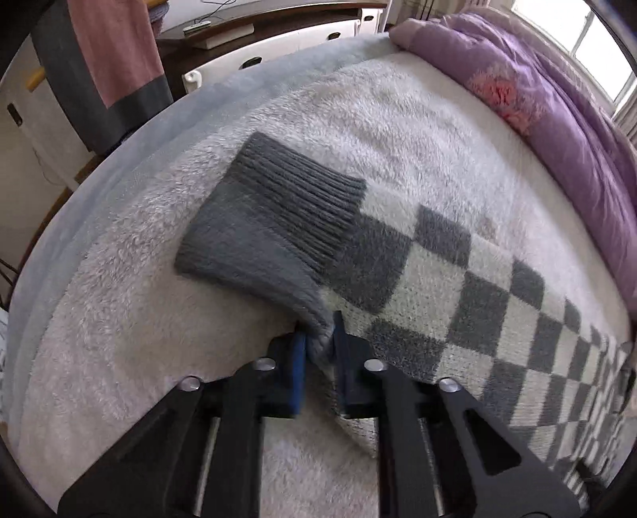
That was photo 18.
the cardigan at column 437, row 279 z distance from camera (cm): 13.0
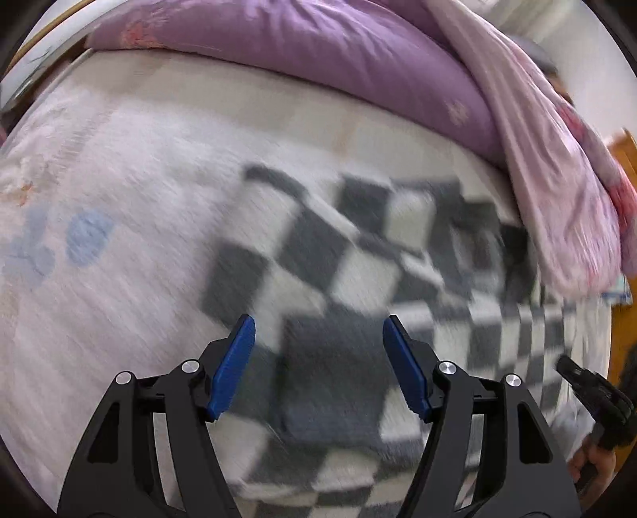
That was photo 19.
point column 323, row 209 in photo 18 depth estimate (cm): 13.3
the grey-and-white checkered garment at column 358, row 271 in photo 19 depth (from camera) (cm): 18.9
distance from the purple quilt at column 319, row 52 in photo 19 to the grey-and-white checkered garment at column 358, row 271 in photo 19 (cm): 25.6
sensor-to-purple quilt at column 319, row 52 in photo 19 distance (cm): 21.3
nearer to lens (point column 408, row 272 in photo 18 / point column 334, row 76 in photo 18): point column 408, row 272 in photo 18
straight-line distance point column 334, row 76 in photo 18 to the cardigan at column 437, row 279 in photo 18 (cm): 19.2
